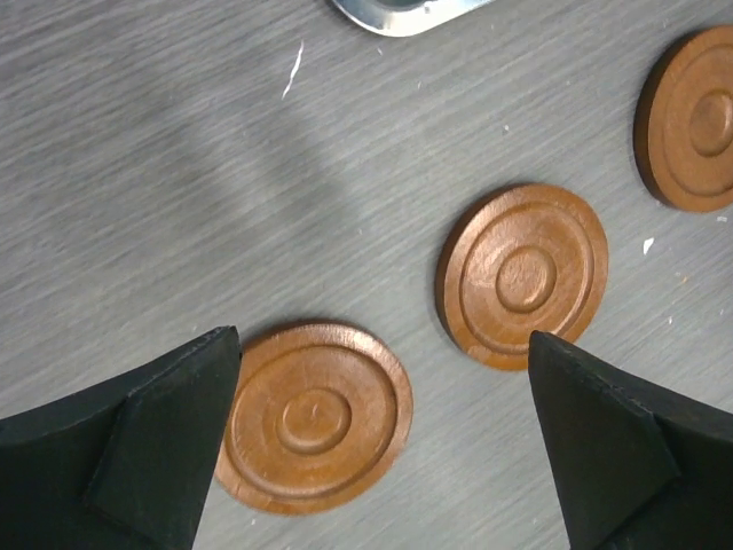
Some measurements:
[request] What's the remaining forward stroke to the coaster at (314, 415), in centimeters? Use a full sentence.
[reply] Projected onto the approach axis, the distance from the fingertips to the coaster at (314, 415) comes to 3.1 cm.
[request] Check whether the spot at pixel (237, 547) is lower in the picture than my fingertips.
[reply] Yes.
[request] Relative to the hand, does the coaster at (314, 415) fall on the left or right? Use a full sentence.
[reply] For alignment with the coaster at (314, 415), the direction of travel is left.
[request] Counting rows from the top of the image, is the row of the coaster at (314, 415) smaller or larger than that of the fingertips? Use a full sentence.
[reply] The row number is larger for the coaster at (314, 415).
